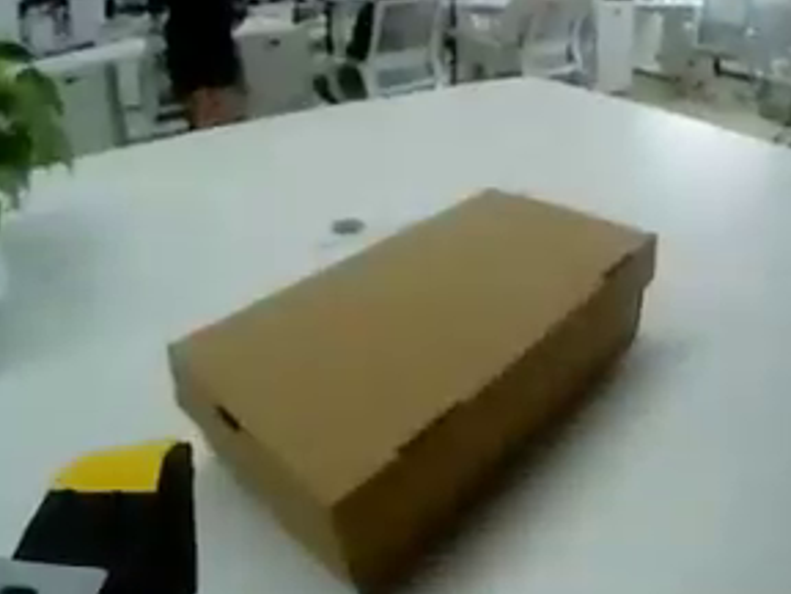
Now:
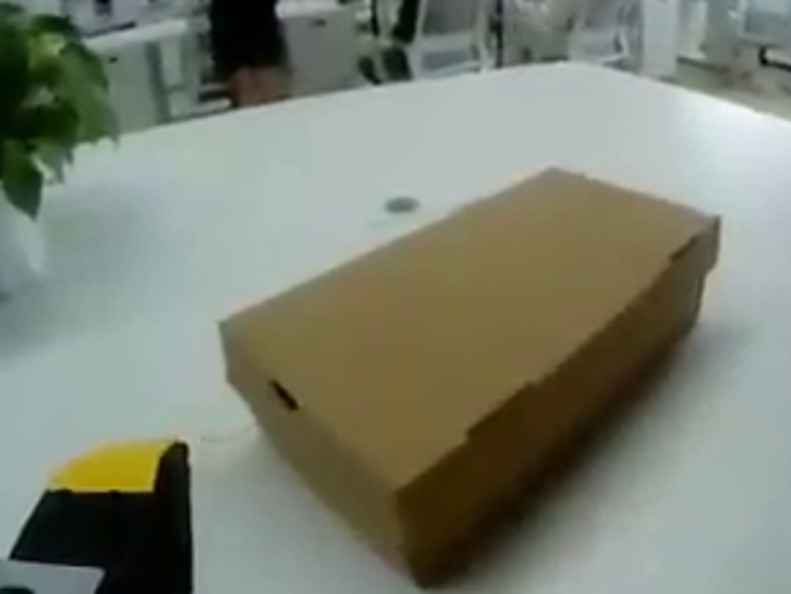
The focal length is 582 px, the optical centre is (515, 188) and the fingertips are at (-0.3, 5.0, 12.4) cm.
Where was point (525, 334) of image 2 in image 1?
[460, 351]
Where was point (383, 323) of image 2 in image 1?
[322, 345]
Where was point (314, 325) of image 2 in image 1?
[259, 348]
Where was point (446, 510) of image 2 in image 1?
[386, 520]
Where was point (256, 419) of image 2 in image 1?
[205, 440]
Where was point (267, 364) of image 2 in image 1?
[213, 387]
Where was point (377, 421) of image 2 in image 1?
[315, 440]
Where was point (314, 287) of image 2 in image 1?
[260, 309]
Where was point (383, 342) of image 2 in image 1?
[321, 363]
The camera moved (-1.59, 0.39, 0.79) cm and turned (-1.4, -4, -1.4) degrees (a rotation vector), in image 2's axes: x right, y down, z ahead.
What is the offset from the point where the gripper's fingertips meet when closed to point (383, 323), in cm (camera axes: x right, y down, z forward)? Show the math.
In image 1: (322, 345)
Lens distortion: too large to triangulate
Estimated depth ≈ 28.9 cm
Right of the camera ≈ -6.8 cm
Down from the camera ≈ 6.9 cm
Offset = (right, down, depth) − fingertips = (-6.8, 6.9, 28.9) − (-0.3, 5.0, 12.4) = (-6.5, 1.9, 16.5) cm
Between the fingers? no
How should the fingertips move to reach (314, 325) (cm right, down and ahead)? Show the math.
In image 1: (259, 348)
Lens distortion: too large to triangulate
Estimated depth ≈ 28.3 cm
Right of the camera ≈ -10.4 cm
Down from the camera ≈ 7.1 cm
Offset = (right, down, depth) − fingertips = (-10.4, 7.1, 28.3) − (-0.3, 5.0, 12.4) = (-10.1, 2.1, 15.9) cm
Between the fingers? no
